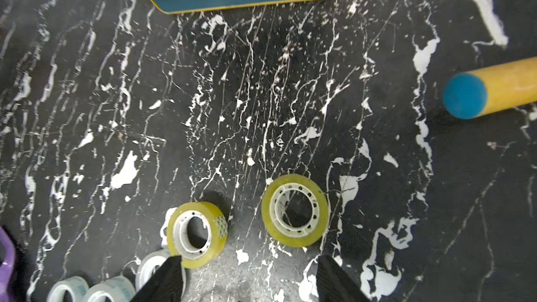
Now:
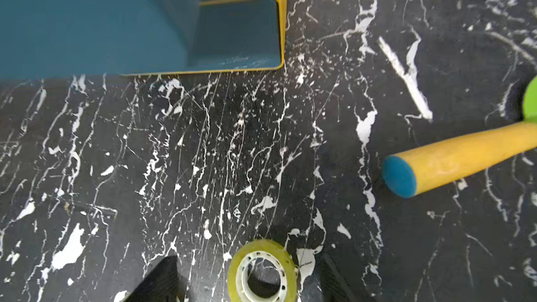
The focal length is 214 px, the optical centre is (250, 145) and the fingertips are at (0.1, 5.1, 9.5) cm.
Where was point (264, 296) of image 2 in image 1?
[294, 225]
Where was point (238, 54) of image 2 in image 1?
out of view
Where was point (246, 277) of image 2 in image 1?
[279, 207]
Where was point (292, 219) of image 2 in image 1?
[337, 149]
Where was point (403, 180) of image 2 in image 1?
[469, 99]
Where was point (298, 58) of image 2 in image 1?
out of view
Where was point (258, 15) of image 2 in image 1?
out of view
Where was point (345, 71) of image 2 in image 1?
out of view
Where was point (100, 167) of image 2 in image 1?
[148, 102]
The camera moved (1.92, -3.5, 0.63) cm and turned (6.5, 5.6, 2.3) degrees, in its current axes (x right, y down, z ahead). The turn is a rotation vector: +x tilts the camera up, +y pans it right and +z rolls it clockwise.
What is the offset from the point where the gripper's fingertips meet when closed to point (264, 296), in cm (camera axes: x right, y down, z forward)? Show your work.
Same point in image 1: (294, 225)
Lens distortion: small, but non-square pixels can throw off triangulation
Estimated depth ≈ 15.9 cm
Right of the camera ≈ 1.1 cm
Down from the camera ≈ 10.5 cm
Offset = (right, down, depth) - fingertips = (1.1, 10.5, 15.9) - (0.1, 5.1, 9.5) = (1.0, 5.4, 6.4) cm
Is that point where the fingertips would close? no
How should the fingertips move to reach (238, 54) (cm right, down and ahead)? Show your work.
Same point in image 1: out of view, so can't triangulate
Estimated depth ≈ 19.1 cm
Right of the camera ≈ -1.0 cm
Down from the camera ≈ -7.6 cm
Offset = (right, down, depth) - fingertips = (-1.0, -7.6, 19.1) - (0.1, 5.1, 9.5) = (-1.1, -12.7, 9.6) cm
Is that point where the fingertips would close? no
